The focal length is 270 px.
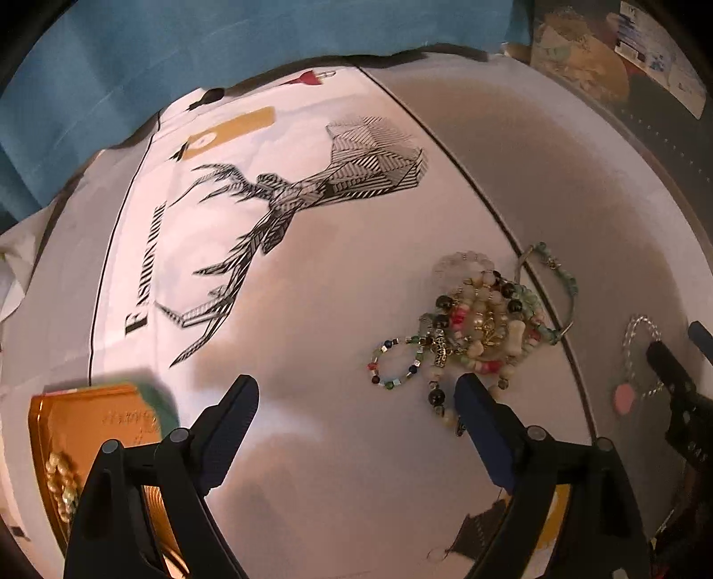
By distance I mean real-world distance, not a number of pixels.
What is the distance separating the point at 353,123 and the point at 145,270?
0.711ft

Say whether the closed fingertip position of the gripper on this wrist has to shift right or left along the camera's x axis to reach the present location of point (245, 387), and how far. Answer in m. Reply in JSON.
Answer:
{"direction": "left", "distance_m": 0.040}

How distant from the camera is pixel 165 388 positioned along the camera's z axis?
129mm

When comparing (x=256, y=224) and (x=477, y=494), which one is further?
(x=256, y=224)

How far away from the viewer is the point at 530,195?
0.16m

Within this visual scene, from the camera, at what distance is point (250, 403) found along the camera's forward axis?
9.1cm

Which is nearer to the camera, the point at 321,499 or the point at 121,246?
the point at 321,499

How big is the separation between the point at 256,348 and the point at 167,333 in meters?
0.07

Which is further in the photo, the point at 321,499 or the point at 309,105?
the point at 309,105

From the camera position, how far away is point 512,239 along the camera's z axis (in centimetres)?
14.8

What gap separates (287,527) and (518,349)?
0.460 feet

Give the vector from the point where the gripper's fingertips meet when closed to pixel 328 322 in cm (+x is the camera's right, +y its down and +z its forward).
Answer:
(-1.3, -2.5, 0.7)

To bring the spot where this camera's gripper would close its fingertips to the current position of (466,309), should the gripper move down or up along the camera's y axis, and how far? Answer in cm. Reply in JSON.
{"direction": "up", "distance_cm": 3.1}

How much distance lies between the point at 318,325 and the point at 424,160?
14.4 cm

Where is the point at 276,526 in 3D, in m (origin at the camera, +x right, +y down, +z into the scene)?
(-0.038, 0.109, 0.097)

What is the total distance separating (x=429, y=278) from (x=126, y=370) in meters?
0.20

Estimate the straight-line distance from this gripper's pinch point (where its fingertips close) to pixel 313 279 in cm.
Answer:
5.5

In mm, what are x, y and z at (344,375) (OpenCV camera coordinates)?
(-5, 34, 126)

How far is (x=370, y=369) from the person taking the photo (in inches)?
4.96

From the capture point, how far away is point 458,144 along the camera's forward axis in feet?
0.62

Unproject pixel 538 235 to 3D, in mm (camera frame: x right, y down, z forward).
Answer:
(121, -44, 148)

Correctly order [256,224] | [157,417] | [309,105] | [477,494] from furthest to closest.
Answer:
[309,105] > [256,224] > [157,417] > [477,494]

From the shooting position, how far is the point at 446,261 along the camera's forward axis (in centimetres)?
14.5

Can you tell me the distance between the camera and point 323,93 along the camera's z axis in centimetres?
24.9

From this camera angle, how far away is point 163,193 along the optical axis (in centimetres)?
20.5

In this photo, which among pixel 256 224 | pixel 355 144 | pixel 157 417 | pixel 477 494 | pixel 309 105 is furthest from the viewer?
pixel 309 105

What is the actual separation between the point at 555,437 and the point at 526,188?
6.73 inches
